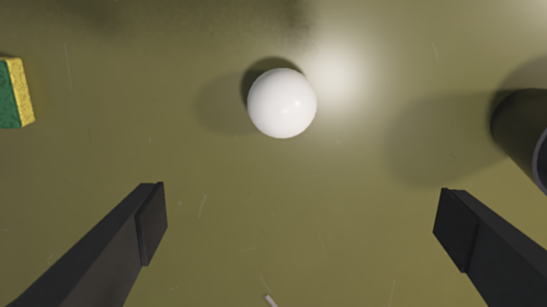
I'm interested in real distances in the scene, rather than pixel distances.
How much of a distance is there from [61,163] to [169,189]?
106 mm

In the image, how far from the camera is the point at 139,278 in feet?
1.33

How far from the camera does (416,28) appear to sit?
30.8cm

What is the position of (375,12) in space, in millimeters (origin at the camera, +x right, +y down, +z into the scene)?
(84, -116, 304)

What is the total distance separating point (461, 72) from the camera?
320 mm

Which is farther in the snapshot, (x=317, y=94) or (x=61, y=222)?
(x=61, y=222)

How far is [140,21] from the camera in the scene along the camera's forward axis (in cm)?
30.9

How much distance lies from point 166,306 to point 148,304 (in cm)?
2.0

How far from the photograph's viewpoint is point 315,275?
1.311ft

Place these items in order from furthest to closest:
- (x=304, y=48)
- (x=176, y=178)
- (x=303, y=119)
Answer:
(x=176, y=178) → (x=304, y=48) → (x=303, y=119)

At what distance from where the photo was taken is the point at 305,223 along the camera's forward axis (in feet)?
1.24

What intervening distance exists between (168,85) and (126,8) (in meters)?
0.07

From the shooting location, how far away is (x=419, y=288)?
40.4 centimetres

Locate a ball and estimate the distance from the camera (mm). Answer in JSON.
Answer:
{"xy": [281, 102], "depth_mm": 275}

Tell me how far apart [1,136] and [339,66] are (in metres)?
0.32

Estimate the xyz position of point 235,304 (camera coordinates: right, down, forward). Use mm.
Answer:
(-43, 169, 416)

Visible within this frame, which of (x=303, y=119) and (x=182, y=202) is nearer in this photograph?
(x=303, y=119)

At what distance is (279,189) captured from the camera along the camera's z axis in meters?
0.36
